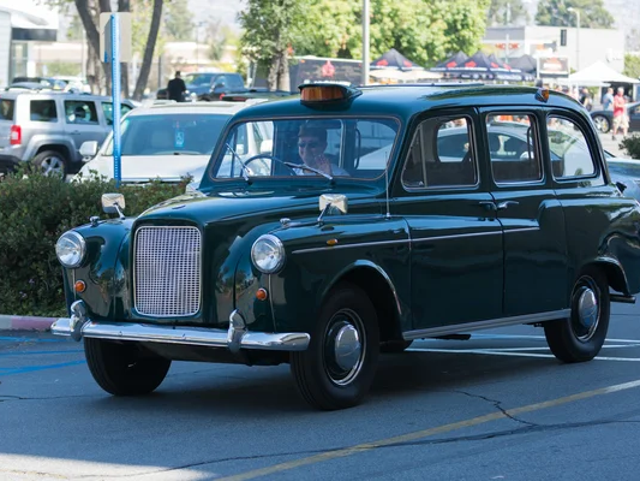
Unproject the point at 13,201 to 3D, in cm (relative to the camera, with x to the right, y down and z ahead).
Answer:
(-281, -36, 1209)

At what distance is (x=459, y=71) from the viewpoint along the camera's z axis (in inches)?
1925

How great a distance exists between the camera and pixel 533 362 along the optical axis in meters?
9.78

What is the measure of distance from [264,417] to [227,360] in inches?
16.6

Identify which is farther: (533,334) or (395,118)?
(533,334)

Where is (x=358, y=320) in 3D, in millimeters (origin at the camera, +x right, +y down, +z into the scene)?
(230, 478, 7877)

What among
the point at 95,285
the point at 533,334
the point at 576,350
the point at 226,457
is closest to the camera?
the point at 226,457

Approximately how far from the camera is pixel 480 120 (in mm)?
8976

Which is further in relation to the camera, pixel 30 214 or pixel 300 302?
pixel 30 214

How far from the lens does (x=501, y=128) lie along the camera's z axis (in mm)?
9272

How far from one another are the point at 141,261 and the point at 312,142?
155cm

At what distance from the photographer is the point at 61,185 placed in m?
12.2

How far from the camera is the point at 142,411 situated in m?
8.00

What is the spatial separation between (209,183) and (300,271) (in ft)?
6.24

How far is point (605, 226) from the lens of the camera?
9781mm

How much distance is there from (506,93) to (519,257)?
4.05ft

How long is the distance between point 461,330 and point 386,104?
5.10ft

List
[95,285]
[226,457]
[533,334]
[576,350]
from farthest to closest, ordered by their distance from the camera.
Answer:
1. [533,334]
2. [576,350]
3. [95,285]
4. [226,457]

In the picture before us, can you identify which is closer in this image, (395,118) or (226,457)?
(226,457)

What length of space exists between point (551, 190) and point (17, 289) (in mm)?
5168

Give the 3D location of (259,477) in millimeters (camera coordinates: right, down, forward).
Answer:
(-289, 1141, 6331)

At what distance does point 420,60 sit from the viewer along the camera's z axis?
71.8 metres

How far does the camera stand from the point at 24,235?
11.7 meters
